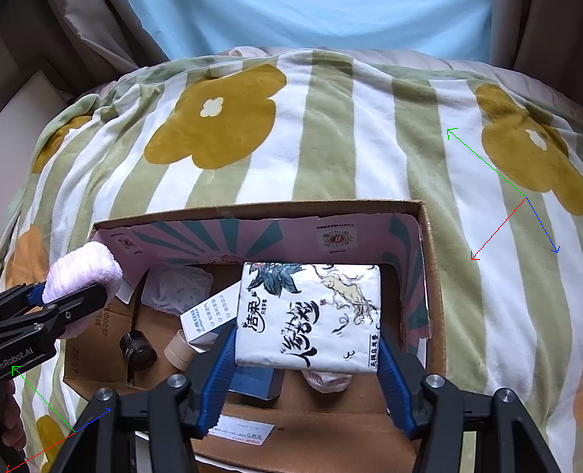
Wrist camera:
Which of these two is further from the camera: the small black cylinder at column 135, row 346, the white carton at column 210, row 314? The small black cylinder
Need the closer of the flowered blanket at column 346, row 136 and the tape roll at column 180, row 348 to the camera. The tape roll
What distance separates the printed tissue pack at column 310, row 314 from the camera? About 4.0 inches
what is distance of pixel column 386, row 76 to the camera About 14.7 inches
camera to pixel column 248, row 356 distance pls About 3.9 inches
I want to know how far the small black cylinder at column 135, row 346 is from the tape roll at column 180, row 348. About 2.5 inches
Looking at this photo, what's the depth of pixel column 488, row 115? About 11.7 inches
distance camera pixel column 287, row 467 About 3.9 inches
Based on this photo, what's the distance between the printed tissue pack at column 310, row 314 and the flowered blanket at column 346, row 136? About 11.3 inches
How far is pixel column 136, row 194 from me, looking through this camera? About 13.2 inches
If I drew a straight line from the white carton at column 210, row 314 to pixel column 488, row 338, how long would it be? About 9.8 inches
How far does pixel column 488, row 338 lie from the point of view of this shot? About 7.0 inches
